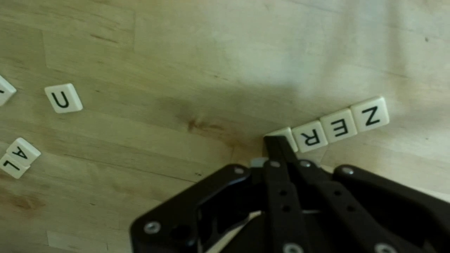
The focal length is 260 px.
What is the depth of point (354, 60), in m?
0.146
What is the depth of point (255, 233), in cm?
8.5
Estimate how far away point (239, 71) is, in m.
0.155
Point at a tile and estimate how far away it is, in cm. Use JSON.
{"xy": [338, 123], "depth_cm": 16.4}
